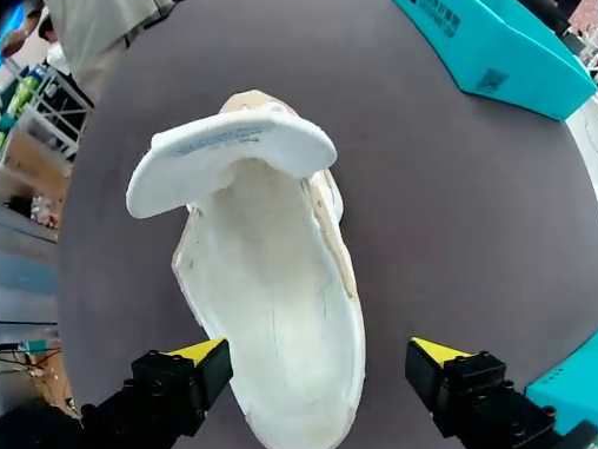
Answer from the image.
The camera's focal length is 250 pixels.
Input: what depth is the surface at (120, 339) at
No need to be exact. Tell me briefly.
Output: From where the picture was taken, the surface at (120, 339) is about 21 cm away.
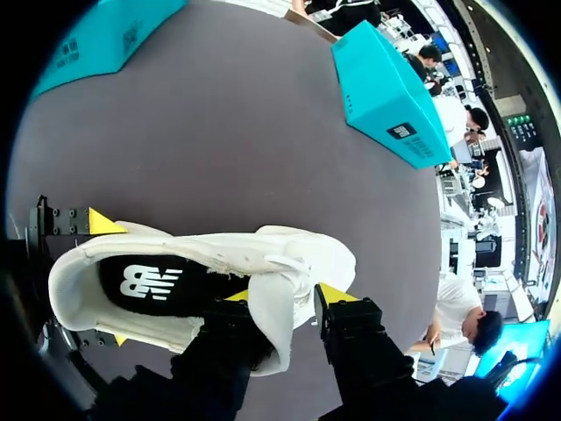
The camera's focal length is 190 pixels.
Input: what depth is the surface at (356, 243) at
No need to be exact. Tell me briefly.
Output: From where the picture was taken, the surface at (356, 243) is about 29 cm away.
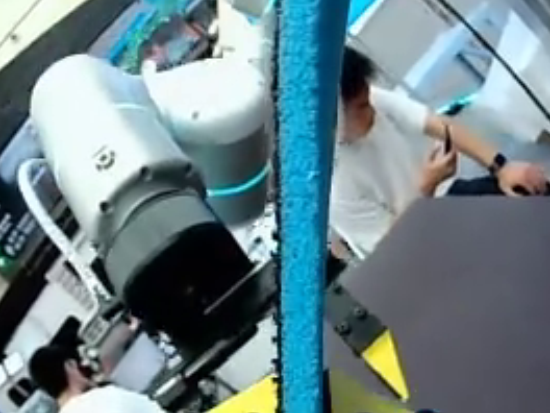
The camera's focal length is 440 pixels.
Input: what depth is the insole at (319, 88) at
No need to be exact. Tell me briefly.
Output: From where the picture was taken, the insole at (319, 88) is about 5 cm away.
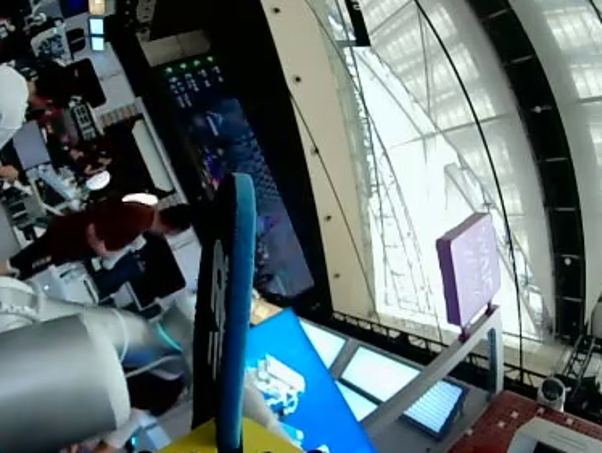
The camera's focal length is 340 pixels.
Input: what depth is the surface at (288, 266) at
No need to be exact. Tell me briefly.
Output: From where the picture was taken, the surface at (288, 266) is about 725 cm away.
